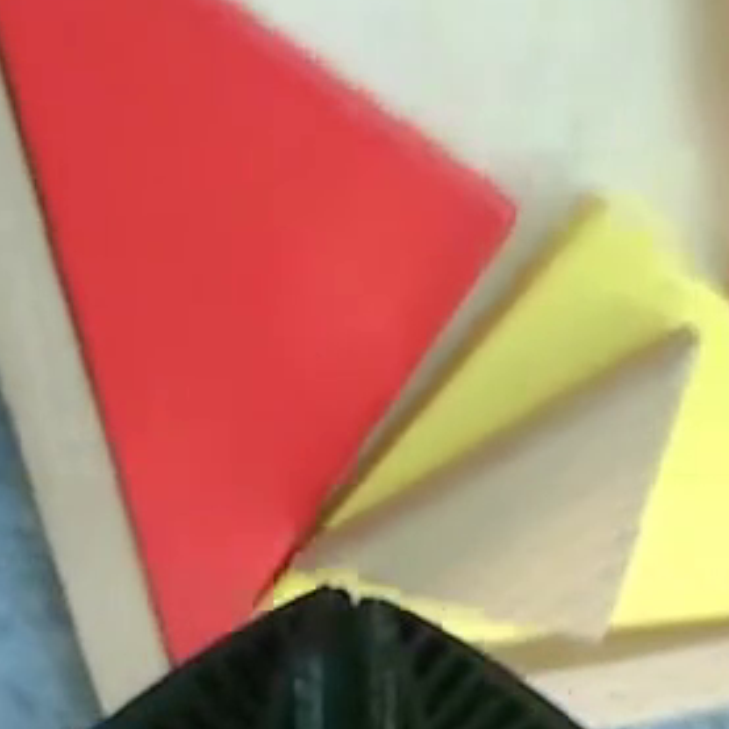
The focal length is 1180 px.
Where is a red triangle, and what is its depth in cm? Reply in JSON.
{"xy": [269, 248], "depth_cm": 12.4}
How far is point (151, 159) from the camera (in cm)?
12.2
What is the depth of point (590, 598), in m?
0.14
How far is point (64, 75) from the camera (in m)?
0.12
